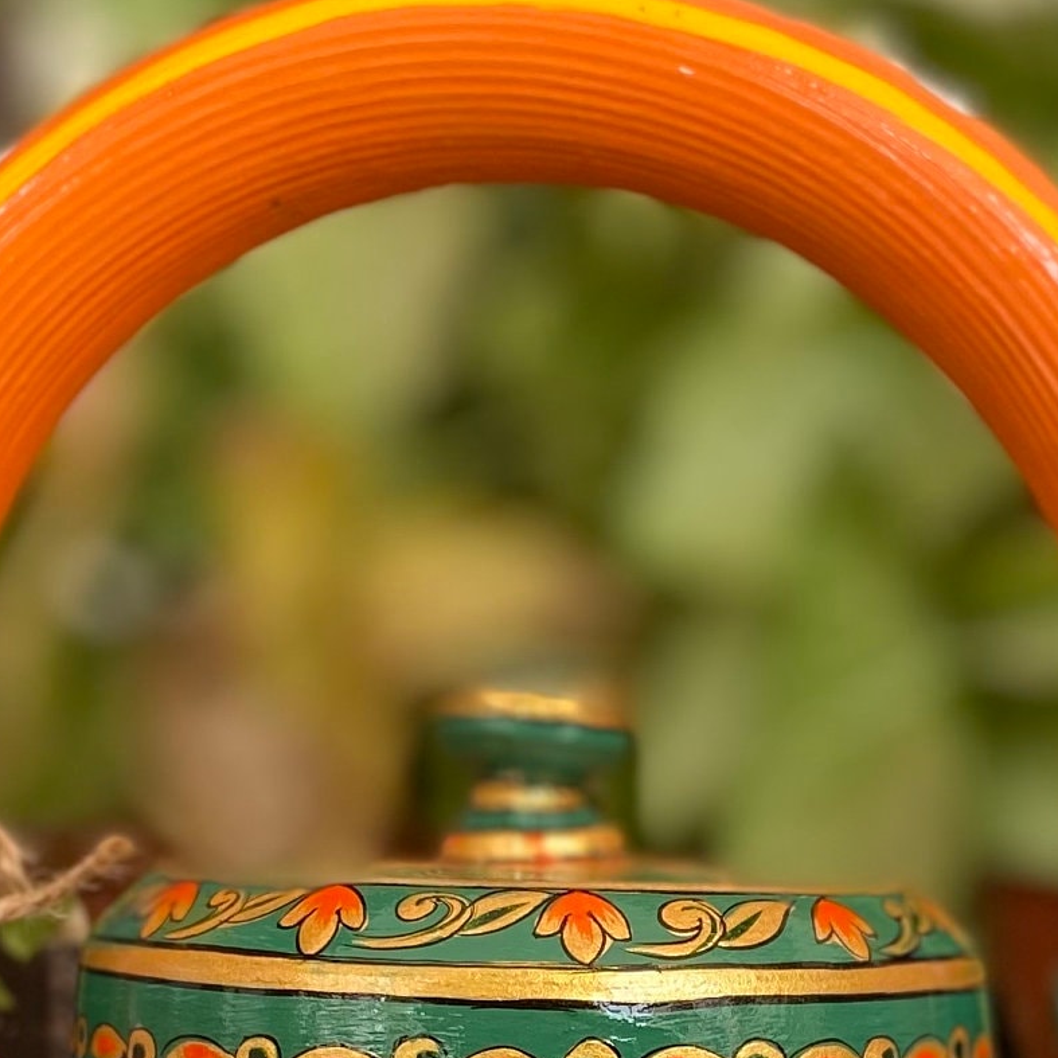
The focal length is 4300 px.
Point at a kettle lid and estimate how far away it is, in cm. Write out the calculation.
Position in the image: (530, 1004)
Edges: (86, 996), (982, 1012)
Size in pixels = √((982 - 86)² + (1012 - 996)²) = 896 px
Actual size ≈ 8.1 cm
Distance = focal length · actual size / size in pixels = 4300 · 8.1 / 896 = 38.9 cm
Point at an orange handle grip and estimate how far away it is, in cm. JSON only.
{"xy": [538, 121], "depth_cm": 39.1}
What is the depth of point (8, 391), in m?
0.39
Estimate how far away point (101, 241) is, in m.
0.39
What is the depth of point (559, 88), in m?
0.39
